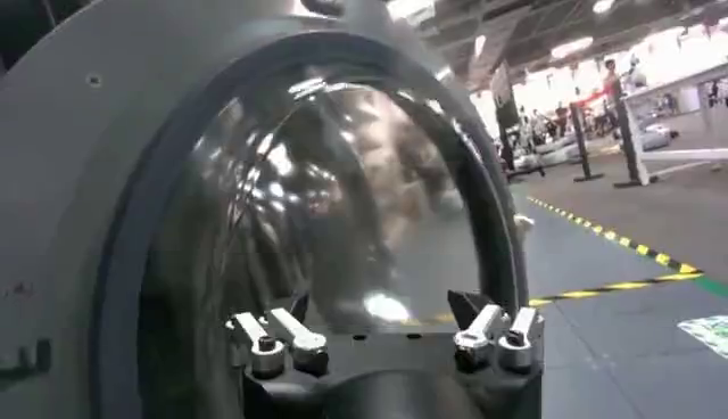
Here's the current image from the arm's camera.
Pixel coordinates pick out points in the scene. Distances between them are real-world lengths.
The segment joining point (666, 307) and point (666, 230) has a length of 3ft.
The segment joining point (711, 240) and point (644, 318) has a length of 3ft.
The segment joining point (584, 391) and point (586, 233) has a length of 6ft.
